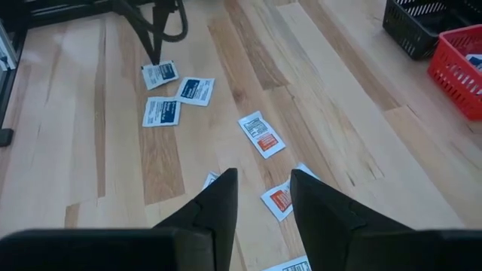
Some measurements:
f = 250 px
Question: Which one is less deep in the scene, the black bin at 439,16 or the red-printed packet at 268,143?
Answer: the red-printed packet

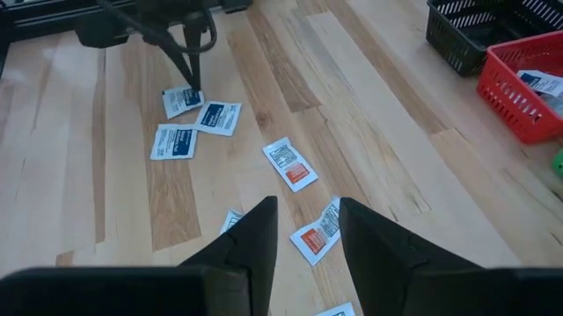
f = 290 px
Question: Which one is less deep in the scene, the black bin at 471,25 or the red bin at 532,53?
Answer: the red bin

